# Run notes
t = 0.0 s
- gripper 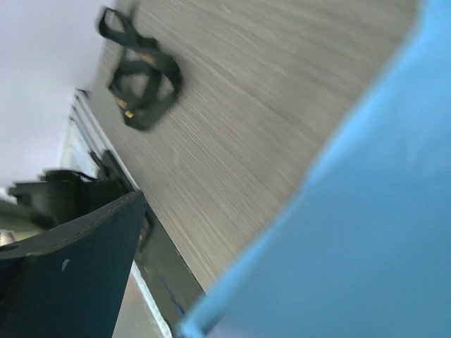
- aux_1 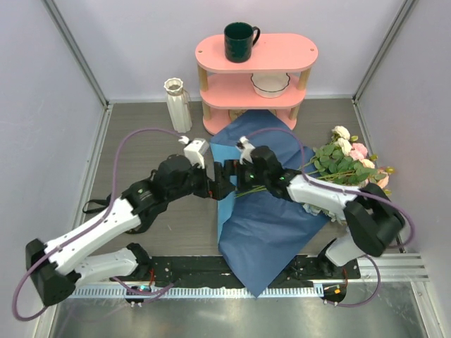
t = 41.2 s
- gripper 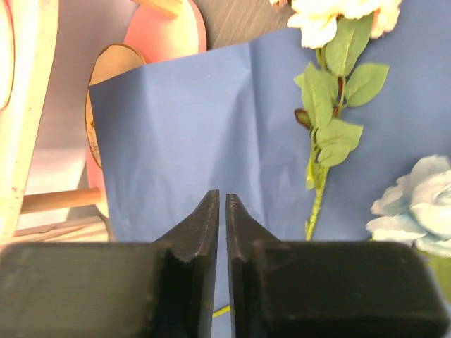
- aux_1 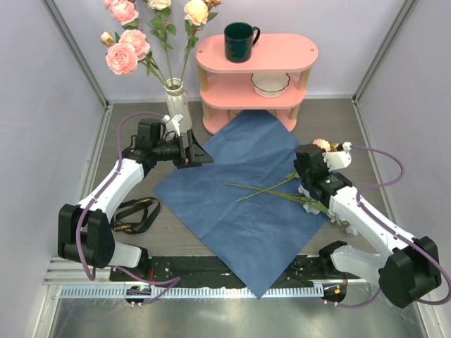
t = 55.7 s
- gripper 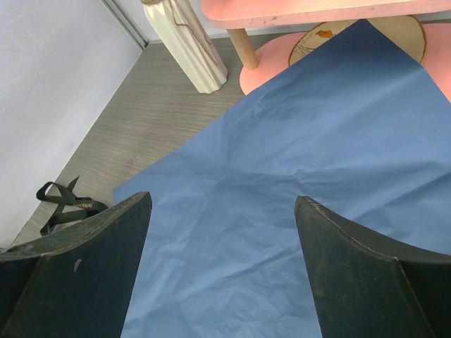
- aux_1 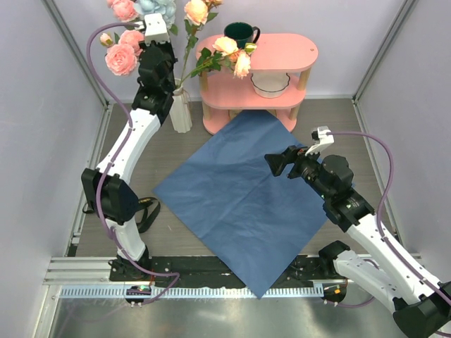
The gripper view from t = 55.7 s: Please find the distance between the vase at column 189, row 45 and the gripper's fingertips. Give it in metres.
Around 0.444 m.
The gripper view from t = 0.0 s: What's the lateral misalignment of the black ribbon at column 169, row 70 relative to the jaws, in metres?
Left by 0.069 m.
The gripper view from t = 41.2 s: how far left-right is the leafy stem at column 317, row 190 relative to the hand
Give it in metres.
Right by 0.087 m.
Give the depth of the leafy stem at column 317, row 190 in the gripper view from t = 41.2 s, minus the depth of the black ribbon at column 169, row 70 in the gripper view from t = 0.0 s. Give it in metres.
-0.079 m.
